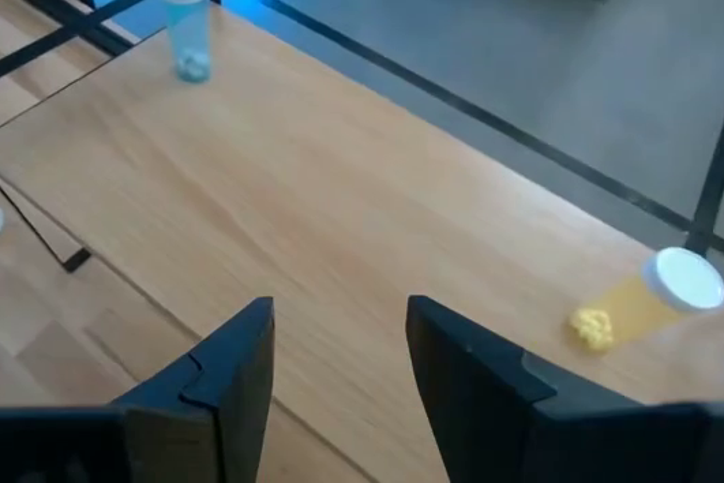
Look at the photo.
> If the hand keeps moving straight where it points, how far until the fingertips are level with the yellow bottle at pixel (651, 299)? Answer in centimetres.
6.1 cm.
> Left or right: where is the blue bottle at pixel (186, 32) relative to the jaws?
Left.
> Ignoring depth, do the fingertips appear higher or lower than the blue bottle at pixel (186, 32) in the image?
Lower.
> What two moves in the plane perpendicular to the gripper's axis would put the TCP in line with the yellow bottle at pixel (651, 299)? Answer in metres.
0.128 m right / 0.029 m down.
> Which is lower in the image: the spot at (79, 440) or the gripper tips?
The spot at (79, 440).
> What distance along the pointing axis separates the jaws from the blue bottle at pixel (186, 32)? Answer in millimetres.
191 mm.
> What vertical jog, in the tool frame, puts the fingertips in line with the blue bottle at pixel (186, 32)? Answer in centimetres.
7.9 cm up.
